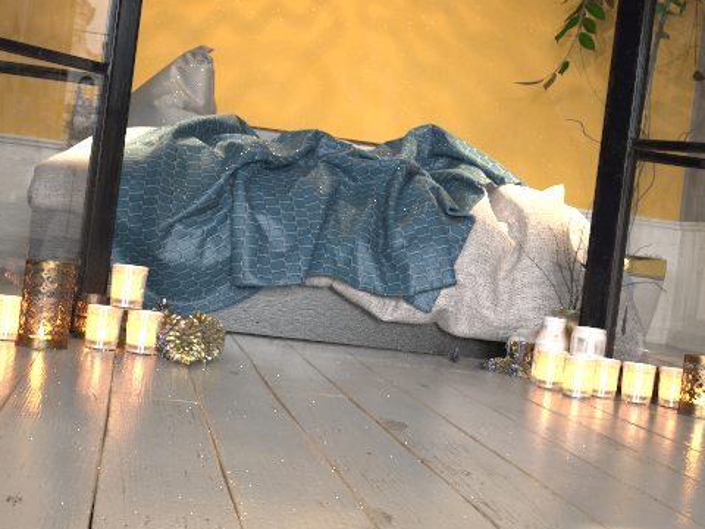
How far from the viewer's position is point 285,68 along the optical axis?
598 centimetres

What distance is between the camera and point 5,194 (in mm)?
2982

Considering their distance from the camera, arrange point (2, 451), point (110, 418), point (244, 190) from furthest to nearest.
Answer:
point (244, 190), point (110, 418), point (2, 451)

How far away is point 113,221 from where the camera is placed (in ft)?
10.7

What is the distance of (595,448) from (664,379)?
92 centimetres

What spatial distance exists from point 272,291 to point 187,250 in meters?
0.31

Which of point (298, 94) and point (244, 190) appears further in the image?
point (298, 94)

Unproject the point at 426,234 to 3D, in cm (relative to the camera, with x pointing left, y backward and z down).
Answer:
(-22, -378, -9)

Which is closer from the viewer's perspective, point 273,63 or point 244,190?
point 244,190

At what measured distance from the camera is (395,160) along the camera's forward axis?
13.0ft

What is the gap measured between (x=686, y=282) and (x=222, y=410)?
5.12ft

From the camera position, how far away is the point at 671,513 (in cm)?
178

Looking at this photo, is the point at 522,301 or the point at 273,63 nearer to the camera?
the point at 522,301

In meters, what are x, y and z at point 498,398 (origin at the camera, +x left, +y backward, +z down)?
(-0.33, -2.95, 0.30)

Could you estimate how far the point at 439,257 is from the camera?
3.75 metres

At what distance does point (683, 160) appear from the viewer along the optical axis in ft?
11.0

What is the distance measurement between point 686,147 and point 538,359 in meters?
0.67

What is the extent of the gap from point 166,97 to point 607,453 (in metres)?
3.06

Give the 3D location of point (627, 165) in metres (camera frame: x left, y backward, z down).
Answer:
(-0.73, -3.44, -0.26)

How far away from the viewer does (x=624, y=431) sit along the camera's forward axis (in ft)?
8.68

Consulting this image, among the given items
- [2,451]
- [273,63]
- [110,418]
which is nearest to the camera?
[2,451]

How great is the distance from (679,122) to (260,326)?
4.38ft

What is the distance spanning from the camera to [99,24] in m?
3.16
